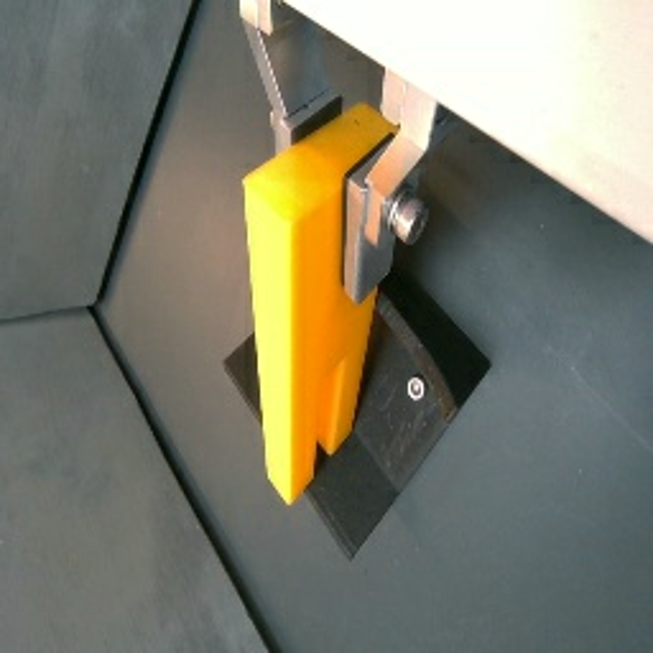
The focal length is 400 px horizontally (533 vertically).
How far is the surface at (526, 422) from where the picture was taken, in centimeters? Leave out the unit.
20.1
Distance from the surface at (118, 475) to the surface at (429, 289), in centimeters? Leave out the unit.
28.4
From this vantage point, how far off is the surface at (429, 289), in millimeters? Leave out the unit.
221
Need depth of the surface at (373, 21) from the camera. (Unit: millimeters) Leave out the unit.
83
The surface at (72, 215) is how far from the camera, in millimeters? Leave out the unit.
349
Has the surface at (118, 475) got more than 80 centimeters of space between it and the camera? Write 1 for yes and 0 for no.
0
